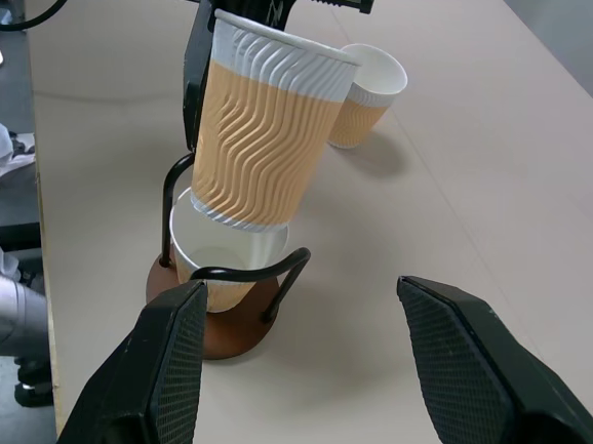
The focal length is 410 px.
Can you tell whether the tan-yellow ribbed paper cup at pixel x=277, y=88 is broader than 100 millimeters? Yes or no? Answer: no
